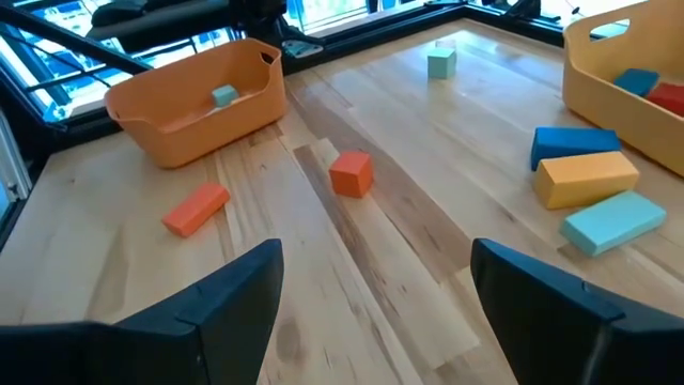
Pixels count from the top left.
(1) Give the 3D distance separating the spot at (31, 360) and the spot at (140, 248). Round it.
Solution: 33 cm
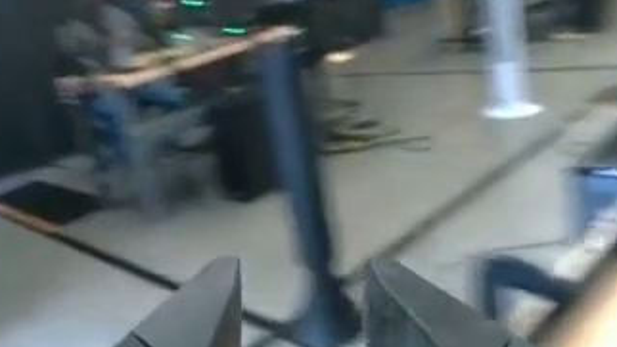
(2) Give the 3D distance separating the spot at (604, 196) and the spot at (449, 27). Round it.
Solution: 400 cm
